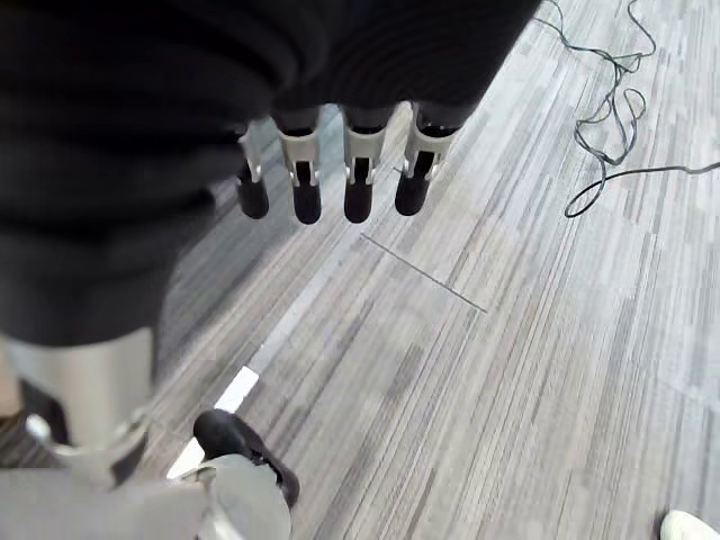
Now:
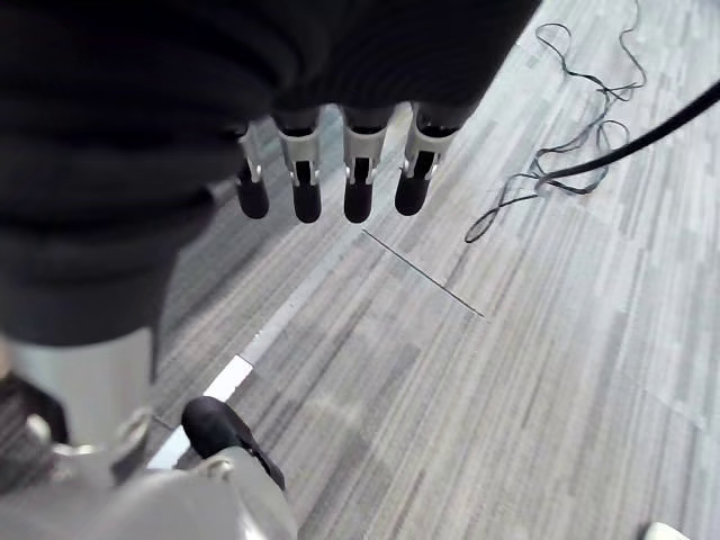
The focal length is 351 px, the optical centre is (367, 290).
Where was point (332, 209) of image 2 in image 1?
[332, 210]
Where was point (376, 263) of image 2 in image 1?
[375, 266]
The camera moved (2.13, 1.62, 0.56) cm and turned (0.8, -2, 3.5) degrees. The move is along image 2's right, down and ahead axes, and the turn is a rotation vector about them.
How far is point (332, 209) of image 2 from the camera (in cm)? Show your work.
In image 1: (332, 210)
Lens distortion: small
With the camera's turn undone = (332, 210) rotated by (-0.8, 2, -3.5) degrees = (340, 217)
Shift in x = 340 - 332 = 8 px, too small to triangulate
Depth ≈ 73.7 cm
